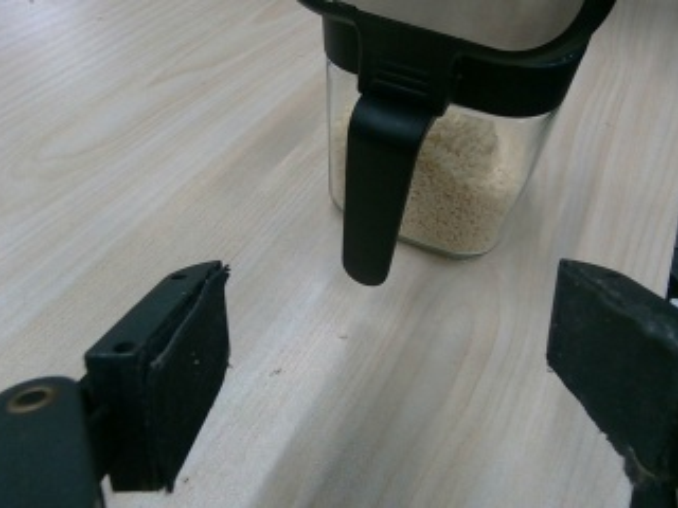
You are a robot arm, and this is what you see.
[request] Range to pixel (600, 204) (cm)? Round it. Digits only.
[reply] 19
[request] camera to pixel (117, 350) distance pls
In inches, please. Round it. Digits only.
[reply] 3
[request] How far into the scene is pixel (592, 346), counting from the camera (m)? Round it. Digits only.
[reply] 0.08
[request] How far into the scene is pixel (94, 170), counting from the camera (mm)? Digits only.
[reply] 207
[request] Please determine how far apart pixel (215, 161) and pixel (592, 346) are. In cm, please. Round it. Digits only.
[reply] 17
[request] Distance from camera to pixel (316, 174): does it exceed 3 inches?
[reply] Yes
